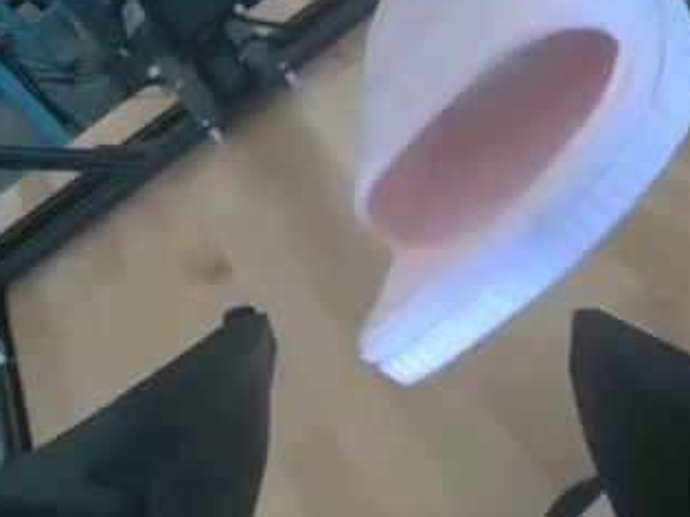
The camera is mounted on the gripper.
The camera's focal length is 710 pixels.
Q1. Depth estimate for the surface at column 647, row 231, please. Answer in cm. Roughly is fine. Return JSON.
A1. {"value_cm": 50}

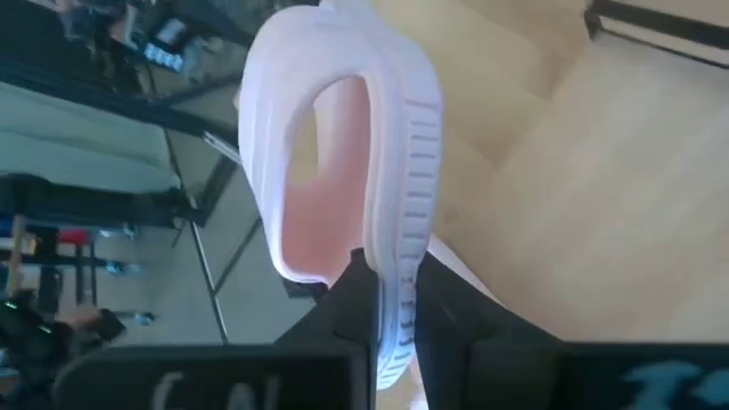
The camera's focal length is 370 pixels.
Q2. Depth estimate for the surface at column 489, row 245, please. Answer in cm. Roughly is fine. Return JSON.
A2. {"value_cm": 28}

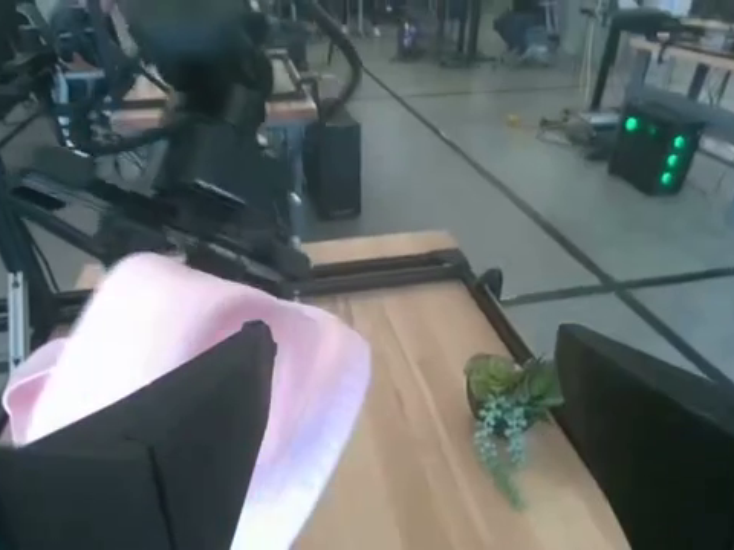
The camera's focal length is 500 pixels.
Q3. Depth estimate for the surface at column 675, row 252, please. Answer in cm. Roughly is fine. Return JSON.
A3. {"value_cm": 263}

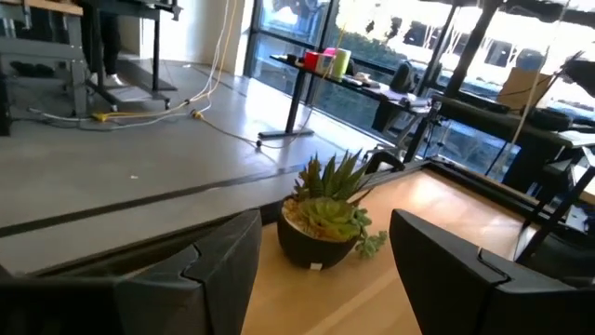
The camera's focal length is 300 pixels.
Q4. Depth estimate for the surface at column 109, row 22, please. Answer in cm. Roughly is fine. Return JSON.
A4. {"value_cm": 278}

